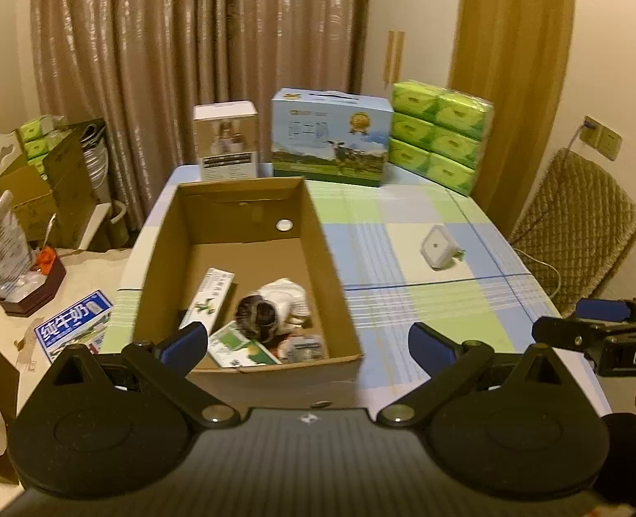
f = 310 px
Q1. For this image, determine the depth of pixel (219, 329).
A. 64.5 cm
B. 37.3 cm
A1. B

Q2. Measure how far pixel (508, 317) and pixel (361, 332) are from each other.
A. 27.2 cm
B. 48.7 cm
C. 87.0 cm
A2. A

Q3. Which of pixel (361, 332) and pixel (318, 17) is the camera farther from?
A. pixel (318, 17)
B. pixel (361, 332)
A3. A

